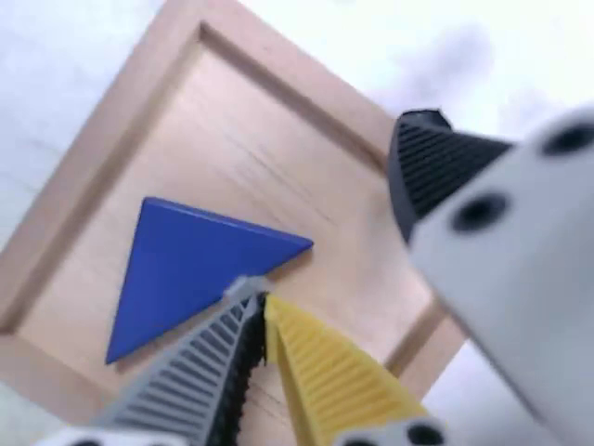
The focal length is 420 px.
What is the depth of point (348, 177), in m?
0.127
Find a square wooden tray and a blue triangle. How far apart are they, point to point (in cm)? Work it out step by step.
Square wooden tray: pixel (111, 131), depth: about 11.8 cm
Blue triangle: pixel (190, 265), depth: about 11.7 cm
Gap across the image: about 4.4 cm
Depth gap = 11.8 - 11.7 = 0.1 cm
Straight-line distance = sqrt(gap across the image^2 + depth gap^2) = sqrt(4.4^2 + 0.1^2) = 4.4 cm
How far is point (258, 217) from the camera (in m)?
0.126
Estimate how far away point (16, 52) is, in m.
0.122
